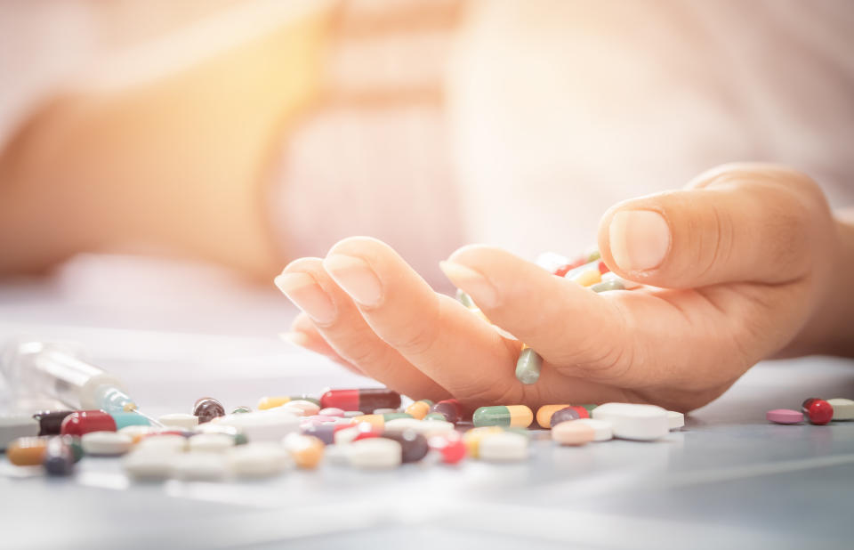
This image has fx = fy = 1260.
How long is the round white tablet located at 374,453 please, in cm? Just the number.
1
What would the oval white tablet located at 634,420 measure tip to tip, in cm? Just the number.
2
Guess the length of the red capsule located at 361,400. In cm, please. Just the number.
2
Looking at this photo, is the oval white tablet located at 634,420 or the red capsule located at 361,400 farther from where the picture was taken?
red capsule
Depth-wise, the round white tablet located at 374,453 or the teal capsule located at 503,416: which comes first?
round white tablet
